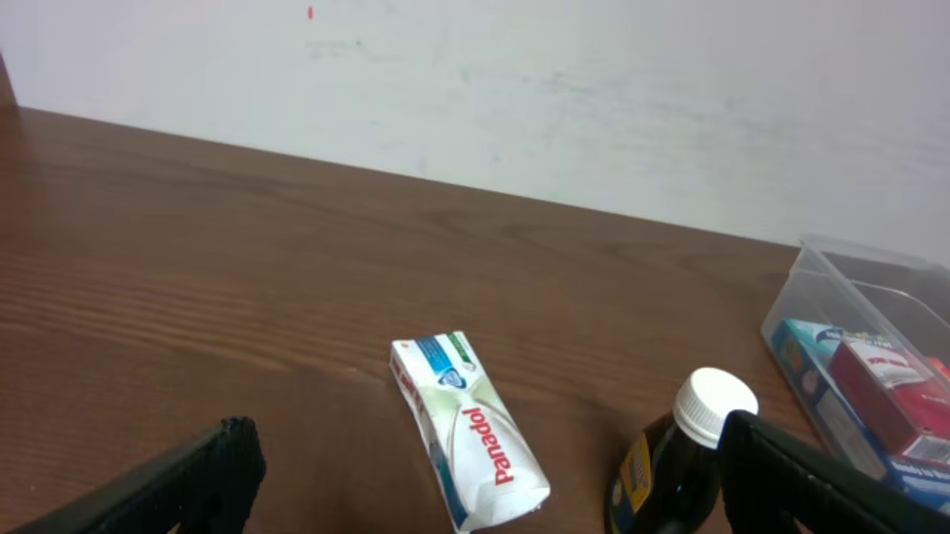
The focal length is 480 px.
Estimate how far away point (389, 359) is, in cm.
34.5
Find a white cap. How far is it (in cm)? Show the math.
Position in the image: (714, 393)
Endpoints: (685, 432), (738, 378)
Size in the image = √((738 − 685)² + (432 − 378)²) = 76 px
Physical size ≈ 3.5 cm
Distance from the camera = focal length × physical size / size in the image = 480 × 3.5 / 76 = 22.1 cm
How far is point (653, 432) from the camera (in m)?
0.234
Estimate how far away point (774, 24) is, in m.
0.503
